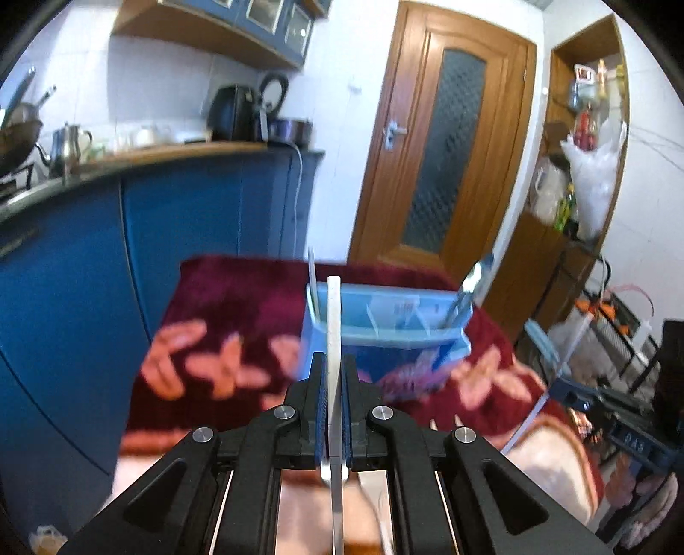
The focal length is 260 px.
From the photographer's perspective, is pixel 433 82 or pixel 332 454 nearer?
pixel 332 454

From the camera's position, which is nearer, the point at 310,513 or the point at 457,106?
the point at 310,513

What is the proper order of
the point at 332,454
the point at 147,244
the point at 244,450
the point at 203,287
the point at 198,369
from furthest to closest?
1. the point at 147,244
2. the point at 203,287
3. the point at 198,369
4. the point at 332,454
5. the point at 244,450

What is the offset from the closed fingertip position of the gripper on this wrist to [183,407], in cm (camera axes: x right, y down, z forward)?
(-15.6, 8.3, 8.9)

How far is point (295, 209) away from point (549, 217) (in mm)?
1324

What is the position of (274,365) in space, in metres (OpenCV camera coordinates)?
(-0.074, 0.088, 0.304)

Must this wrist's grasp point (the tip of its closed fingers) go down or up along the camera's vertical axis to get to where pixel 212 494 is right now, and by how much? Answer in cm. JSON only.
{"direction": "down", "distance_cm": 2.2}

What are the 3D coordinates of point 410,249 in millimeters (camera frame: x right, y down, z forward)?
(448, -259, 1544)

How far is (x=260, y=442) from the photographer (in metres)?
0.065

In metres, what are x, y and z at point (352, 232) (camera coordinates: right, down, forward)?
(0.101, -0.367, 1.580)

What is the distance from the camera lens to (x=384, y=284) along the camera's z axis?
0.515m

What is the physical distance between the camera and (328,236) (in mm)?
1660

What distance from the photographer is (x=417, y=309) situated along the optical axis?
0.291 meters

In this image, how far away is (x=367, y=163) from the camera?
1362 mm

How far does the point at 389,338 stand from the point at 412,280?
37.0cm

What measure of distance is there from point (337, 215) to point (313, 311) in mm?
1442

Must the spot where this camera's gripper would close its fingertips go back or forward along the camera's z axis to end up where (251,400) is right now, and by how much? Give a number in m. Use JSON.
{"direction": "forward", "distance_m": 0.119}

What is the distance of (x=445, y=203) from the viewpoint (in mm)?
1366

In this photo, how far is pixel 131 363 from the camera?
1.704 feet

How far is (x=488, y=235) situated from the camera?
4.490 feet

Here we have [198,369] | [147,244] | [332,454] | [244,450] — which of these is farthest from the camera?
[147,244]

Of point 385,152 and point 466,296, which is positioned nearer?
point 466,296

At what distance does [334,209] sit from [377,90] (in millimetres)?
790

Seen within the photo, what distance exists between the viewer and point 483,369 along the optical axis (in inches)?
14.59

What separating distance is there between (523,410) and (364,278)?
375 millimetres

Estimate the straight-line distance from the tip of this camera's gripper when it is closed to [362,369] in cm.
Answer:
10.6

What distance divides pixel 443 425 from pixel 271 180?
1.044 metres
